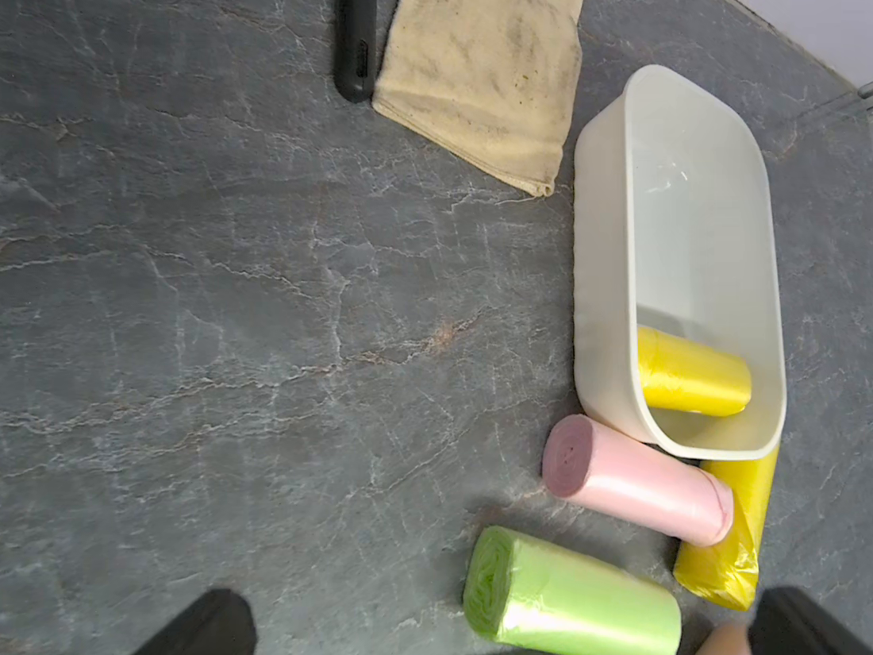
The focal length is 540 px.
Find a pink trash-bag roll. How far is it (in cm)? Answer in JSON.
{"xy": [605, 471], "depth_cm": 30.6}
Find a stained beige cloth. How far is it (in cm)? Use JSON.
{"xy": [482, 48], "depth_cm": 35.7}
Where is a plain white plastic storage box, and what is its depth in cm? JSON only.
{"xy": [673, 196], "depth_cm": 44.9}
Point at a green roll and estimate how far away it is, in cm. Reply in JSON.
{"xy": [546, 600], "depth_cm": 27.3}
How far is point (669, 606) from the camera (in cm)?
32.0
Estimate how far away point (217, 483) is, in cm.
23.6
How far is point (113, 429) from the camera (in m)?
0.218
